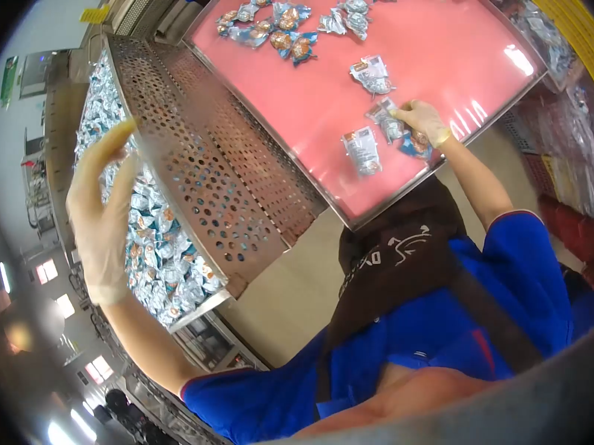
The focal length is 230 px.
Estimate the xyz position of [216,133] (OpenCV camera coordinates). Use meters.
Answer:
(-0.176, -0.191, 0.448)

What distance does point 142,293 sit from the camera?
0.529 m

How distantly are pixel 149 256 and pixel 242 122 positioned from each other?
417 mm

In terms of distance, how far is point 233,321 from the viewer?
2268 millimetres

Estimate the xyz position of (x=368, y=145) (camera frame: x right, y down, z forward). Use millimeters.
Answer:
(171, -187, 514)

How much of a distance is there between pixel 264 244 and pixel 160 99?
38.4 cm

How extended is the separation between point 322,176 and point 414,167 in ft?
0.869

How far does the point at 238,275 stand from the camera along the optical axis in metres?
0.302

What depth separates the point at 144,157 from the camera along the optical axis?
11.41 inches

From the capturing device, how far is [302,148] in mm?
640

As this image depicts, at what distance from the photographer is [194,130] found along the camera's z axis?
0.406m

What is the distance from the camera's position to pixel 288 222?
0.466m

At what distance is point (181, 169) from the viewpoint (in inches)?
12.98

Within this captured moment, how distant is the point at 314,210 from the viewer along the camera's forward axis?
0.585m

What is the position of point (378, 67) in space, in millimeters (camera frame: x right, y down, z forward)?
(197, -387, 446)
